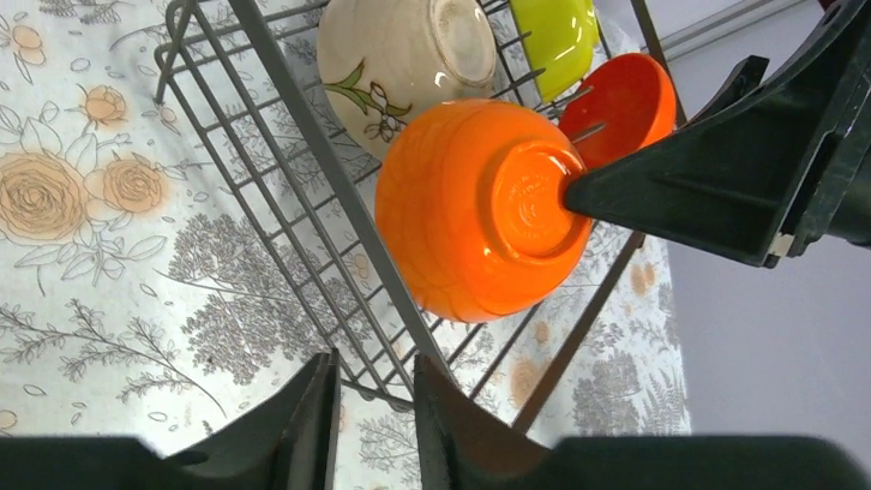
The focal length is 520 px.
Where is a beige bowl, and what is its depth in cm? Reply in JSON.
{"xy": [408, 57], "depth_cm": 27.5}
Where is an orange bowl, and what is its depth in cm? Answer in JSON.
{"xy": [485, 240], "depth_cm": 22.4}
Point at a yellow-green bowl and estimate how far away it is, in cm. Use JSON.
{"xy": [556, 53], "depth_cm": 37.3}
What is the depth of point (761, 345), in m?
0.68
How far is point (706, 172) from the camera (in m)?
0.21
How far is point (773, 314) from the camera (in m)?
0.67
